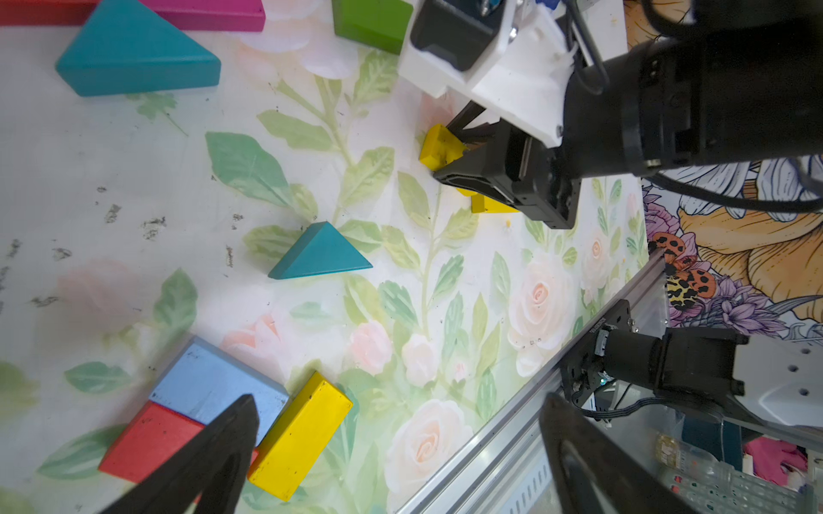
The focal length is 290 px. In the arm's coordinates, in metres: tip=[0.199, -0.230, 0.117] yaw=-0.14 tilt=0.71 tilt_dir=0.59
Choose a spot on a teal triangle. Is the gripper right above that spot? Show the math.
Teal triangle: at (321, 254)
Going straight down, the gripper lands at: (309, 327)
Gap right in the image ≈ 0.000 m
Gap up in the image ≈ 0.046 m
Image right, in the arm's axes = (cos(yaw), sin(yaw)) = (cos(-0.14), sin(-0.14)) = (0.990, -0.140)
Image up, in the arm's axes = (-sin(yaw), cos(yaw)) = (0.140, 0.990)
Move = gap right × image right + gap up × image up = 0.000 × (0.990, -0.140) + 0.046 × (0.140, 0.990) = (0.006, 0.046) m
New position = tip + move = (0.199, -0.230) + (0.006, 0.046) = (0.205, -0.184) m
Distance to move = √(0.006² + 0.046²) = 0.046 m
Lined up (within 0.02 m)? 0.046 ≥ 0.02, so no
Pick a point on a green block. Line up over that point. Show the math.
Green block: at (373, 22)
Going straight down, the gripper lands at: (309, 327)
Gap right in the image ≈ 0.043 m
Gap up in the image ≈ 0.197 m
Image right, in the arm's axes = (cos(yaw), sin(yaw)) = (cos(-0.14), sin(-0.14)) = (0.990, -0.140)
Image up, in the arm's axes = (-sin(yaw), cos(yaw)) = (0.140, 0.990)
Move = gap right × image right + gap up × image up = 0.043 × (0.990, -0.140) + 0.197 × (0.140, 0.990) = (0.070, 0.189) m
New position = tip + move = (0.199, -0.230) + (0.070, 0.189) = (0.269, -0.041) m
Distance to move = √(0.070² + 0.189²) = 0.202 m
Already lined up (within 0.02 m)? 0.202 ≥ 0.02, so no
